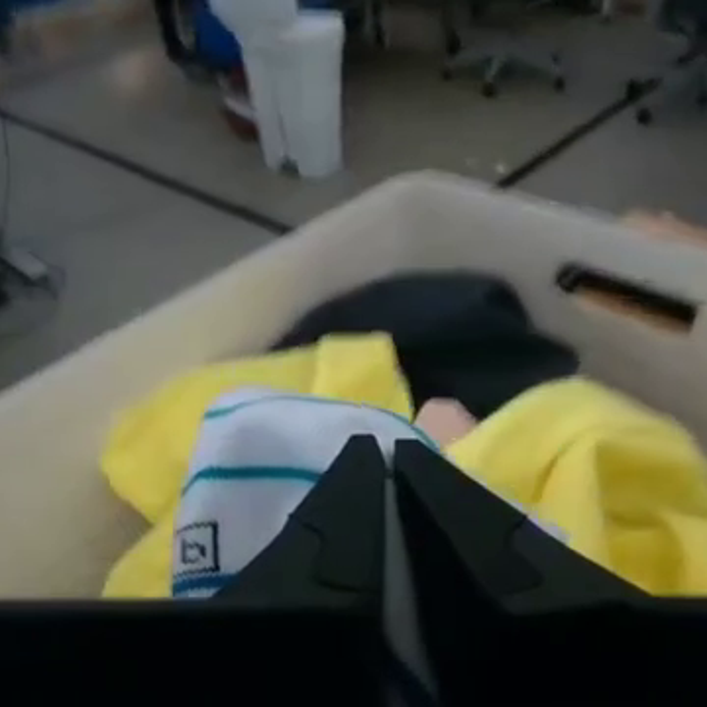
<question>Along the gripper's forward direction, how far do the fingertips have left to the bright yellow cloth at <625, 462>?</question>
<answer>13.6 centimeters</answer>
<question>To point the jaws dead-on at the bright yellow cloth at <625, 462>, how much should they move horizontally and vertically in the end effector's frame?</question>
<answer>right: 11.0 centimeters, down: 7.3 centimeters</answer>
